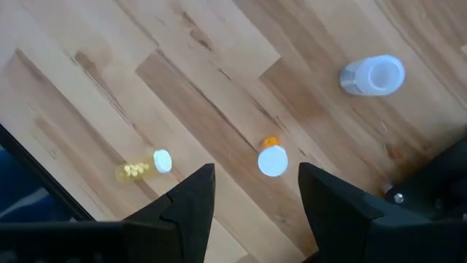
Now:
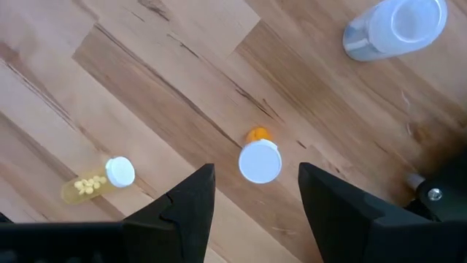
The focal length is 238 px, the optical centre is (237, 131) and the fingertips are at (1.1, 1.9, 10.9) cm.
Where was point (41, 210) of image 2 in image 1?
[93, 185]
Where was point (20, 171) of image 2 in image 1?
[82, 153]
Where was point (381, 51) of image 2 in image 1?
[363, 92]
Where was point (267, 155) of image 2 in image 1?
[278, 156]
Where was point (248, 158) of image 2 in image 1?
[263, 159]
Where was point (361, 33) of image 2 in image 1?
[352, 76]
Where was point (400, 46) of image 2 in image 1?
[374, 91]
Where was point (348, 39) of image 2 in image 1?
[343, 77]
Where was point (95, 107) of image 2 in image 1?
[147, 110]
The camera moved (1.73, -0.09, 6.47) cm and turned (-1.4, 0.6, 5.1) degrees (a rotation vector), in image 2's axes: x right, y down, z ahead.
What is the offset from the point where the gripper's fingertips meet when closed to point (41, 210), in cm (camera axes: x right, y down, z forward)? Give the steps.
Same point in image 1: (93, 185)
Lens distortion: small
With the camera's turn undone = (93, 185) rotated by (1.4, -0.6, -5.1) degrees = (96, 192)
Disparity in x = 96 − 41 = 55 px
Pixels from centre = 96 − 237 = -141 px
Depth = (focal length × move right − pixels from centre × move ahead) / disparity = (238 × 1.73 − (-141) × 6.47) / 55 = (411.74 − (-912.27)) / 55 = 1324.01 / 55 = 24.1 cm
Right of the camera ≈ -20.3 cm
Down from the camera ≈ 8.0 cm
Offset = (right, down, depth) − fingertips = (-20.3, 8.0, 24.1) − (1.1, 1.9, 10.9) = (-21.4, 6.1, 13.2) cm
Between the fingers? no
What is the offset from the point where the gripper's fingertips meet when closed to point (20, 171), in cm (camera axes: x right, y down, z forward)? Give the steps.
Same point in image 1: (82, 153)
Lens distortion: small
With the camera's turn undone = (82, 153) rotated by (1.4, -0.6, -5.1) degrees = (81, 161)
Disparity in x = 81 − 20 = 61 px
Pixels from centre = 81 − 237 = -156 px
Depth = (focal length × move right − pixels from centre × move ahead) / disparity = (238 × 1.73 − (-156) × 6.47) / 61 = (411.74 − (-1009.32)) / 61 = 1421.06 / 61 = 23.3 cm
Right of the camera ≈ -21.6 cm
Down from the camera ≈ 3.9 cm
Offset = (right, down, depth) − fingertips = (-21.6, 3.9, 23.3) − (1.1, 1.9, 10.9) = (-22.7, 2.0, 12.4) cm
Between the fingers? no
